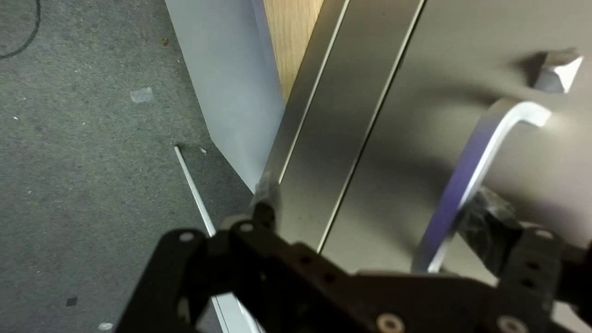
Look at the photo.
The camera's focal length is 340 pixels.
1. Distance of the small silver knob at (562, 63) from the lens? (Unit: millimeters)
137 mm
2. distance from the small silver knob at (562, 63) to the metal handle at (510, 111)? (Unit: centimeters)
3.2 cm
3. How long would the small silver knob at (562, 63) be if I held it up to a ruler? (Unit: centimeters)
1.9 cm
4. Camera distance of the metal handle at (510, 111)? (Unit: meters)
0.131 m
